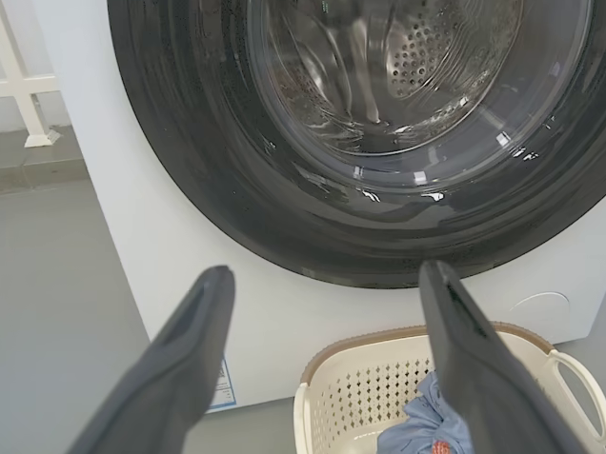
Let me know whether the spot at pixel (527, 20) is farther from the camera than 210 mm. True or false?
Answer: True
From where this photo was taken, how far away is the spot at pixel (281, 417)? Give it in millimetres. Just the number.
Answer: 610
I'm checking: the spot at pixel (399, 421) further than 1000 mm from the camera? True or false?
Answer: False
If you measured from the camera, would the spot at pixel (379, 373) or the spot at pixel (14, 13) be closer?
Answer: spot at pixel (379, 373)
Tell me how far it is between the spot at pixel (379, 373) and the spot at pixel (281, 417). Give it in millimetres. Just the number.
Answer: 148
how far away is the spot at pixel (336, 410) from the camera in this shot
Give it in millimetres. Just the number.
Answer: 549
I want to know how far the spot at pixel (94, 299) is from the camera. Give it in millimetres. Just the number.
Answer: 828
